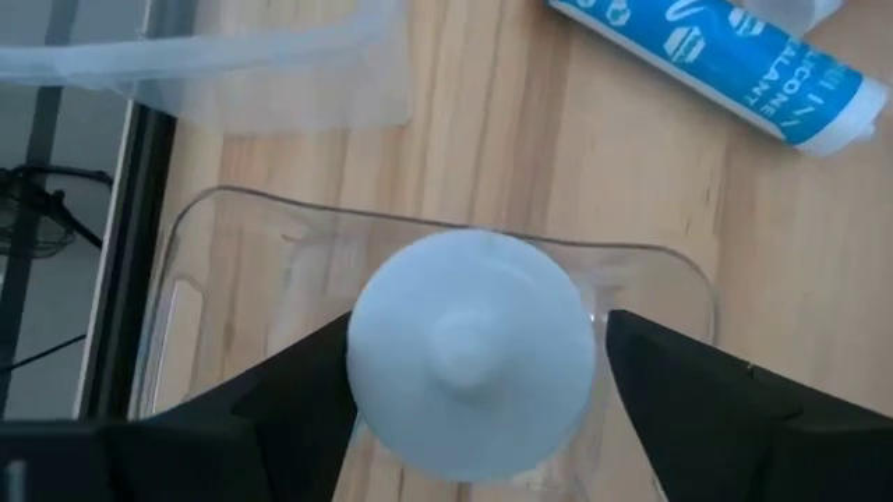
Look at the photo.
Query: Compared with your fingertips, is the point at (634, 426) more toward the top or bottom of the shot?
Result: bottom
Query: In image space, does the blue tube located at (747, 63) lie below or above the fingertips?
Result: above
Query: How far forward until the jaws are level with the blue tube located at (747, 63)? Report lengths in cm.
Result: 18.0
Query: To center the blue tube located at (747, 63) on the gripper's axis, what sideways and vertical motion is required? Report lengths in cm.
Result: right 15.8 and up 7.1
